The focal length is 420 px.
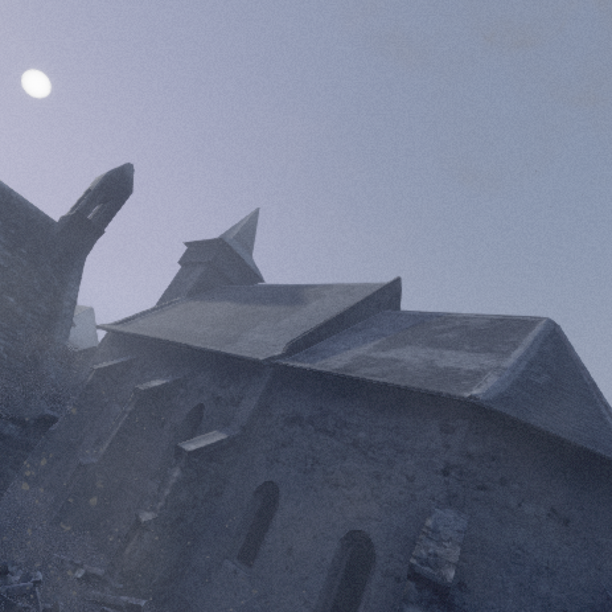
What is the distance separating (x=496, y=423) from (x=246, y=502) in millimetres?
6488

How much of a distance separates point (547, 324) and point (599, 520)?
5780mm

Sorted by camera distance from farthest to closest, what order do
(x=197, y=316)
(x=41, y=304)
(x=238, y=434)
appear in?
(x=197, y=316) > (x=41, y=304) > (x=238, y=434)

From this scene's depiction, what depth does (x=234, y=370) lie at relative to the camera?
14.0m

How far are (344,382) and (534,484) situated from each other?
4.77 metres

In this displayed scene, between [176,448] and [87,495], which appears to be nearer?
[176,448]

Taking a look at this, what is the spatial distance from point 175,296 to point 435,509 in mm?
20945

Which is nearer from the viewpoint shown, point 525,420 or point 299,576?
point 525,420

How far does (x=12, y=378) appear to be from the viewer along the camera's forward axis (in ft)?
34.3

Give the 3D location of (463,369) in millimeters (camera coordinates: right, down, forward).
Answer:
(3827, 1566, 10577)

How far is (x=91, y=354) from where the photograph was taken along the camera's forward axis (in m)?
21.4

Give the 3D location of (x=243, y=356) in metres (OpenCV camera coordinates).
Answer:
(-2.01, 1.62, 13.45)

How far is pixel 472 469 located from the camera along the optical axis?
866cm

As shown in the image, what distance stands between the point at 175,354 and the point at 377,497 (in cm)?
1042

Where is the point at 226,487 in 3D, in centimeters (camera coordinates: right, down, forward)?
(-224, 507, 1178)

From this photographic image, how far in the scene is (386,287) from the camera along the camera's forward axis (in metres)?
17.5

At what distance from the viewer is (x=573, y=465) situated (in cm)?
875

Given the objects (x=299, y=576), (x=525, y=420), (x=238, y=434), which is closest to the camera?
(x=525, y=420)

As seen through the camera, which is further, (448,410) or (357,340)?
(357,340)

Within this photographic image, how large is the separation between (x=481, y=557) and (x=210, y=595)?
6.35 metres

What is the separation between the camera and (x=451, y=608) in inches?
303

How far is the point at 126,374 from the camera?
59.8 feet

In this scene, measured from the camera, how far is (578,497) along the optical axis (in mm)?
8515
